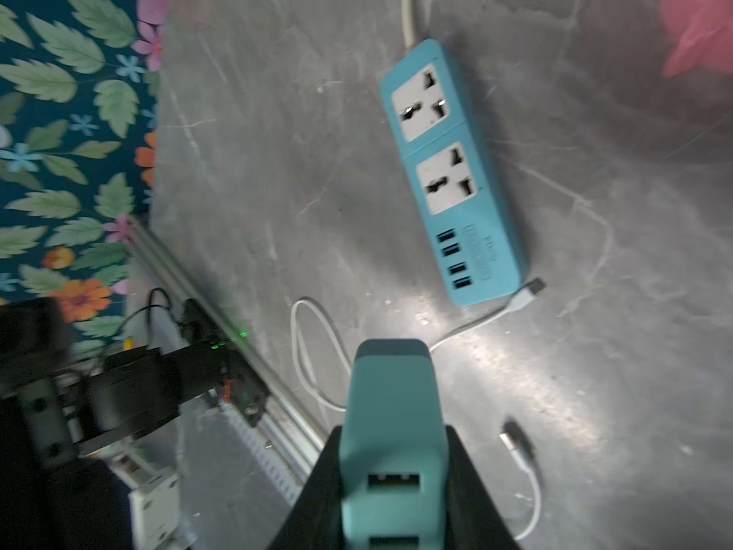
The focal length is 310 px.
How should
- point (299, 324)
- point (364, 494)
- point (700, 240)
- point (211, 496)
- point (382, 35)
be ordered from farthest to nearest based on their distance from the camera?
point (211, 496)
point (299, 324)
point (382, 35)
point (700, 240)
point (364, 494)

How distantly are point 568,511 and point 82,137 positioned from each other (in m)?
0.708

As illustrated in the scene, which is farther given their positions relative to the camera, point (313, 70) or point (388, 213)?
point (313, 70)

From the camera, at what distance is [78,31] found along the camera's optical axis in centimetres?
41.2

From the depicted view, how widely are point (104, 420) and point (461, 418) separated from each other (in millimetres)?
335

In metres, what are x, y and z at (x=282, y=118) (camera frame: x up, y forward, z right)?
(0.153, 0.324, -0.087)

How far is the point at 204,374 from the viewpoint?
1.396ft

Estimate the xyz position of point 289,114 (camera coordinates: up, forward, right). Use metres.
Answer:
(0.154, 0.318, -0.078)

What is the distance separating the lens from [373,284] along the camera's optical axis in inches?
11.35

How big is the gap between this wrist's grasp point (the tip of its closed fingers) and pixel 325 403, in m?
0.278

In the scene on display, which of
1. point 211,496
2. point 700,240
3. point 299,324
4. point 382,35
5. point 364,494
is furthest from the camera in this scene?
point 211,496

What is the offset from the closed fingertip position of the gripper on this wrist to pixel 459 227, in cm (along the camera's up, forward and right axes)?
(7.8, 10.3, 5.5)

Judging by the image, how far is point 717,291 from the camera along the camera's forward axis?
0.494ft

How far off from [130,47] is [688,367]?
0.682 m

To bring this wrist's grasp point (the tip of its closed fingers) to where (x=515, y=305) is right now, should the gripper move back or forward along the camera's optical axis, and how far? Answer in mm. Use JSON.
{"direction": "forward", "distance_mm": 118}

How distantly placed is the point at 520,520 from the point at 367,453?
0.252 m

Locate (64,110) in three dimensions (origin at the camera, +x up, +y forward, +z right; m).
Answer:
(0.211, 0.446, -0.414)

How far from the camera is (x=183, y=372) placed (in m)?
0.408

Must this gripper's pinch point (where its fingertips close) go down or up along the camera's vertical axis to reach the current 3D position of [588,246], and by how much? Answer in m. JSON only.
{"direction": "up", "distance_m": 0.065}

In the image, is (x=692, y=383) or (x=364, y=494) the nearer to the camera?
(x=364, y=494)

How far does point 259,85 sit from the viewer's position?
0.338 meters

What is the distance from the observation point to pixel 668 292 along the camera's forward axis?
16.3 centimetres

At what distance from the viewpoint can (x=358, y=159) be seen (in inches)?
10.84

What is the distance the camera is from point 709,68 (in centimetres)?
13.8

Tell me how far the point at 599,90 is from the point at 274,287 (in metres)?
0.343

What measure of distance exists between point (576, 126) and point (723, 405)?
166 mm

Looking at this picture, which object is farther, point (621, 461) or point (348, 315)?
point (348, 315)
